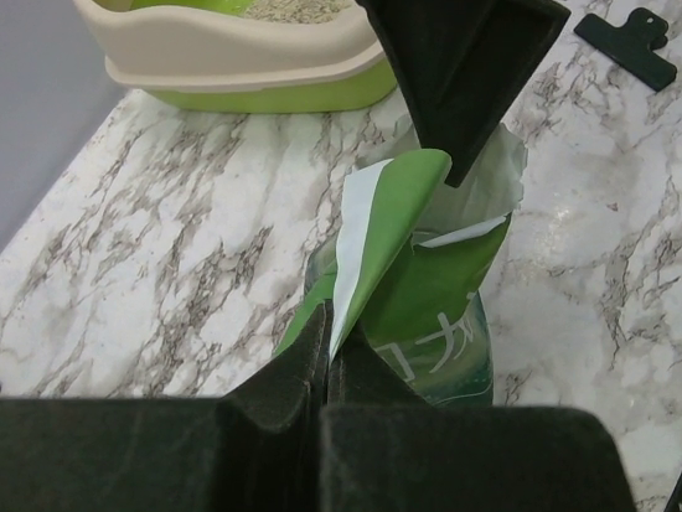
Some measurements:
Estimate depth: the surface at (138, 123). Use a full sentence.
Answer: The distance from the camera to the surface at (138, 123) is 61.7 cm.
Give me the difference in range between the surface at (241, 269) and the surface at (604, 123), the first being farther. Use a full sentence.
Answer: The surface at (241, 269) is farther from the camera than the surface at (604, 123) by 7.6 cm.
Camera-wise, the surface at (654, 113) or the surface at (97, 139), which is closer? Use a full sentence.
Answer: Between the surface at (654, 113) and the surface at (97, 139), the one closer to the camera is the surface at (654, 113).
Tell me the distance from the camera to the surface at (575, 1). Use a full sentence.
Answer: Measured from the camera, the surface at (575, 1) is 45.5 cm away.
Checking: how far is the surface at (15, 453) from my camera right now? Use a full sentence.
Answer: The z-distance from the camera to the surface at (15, 453) is 3.3 cm.
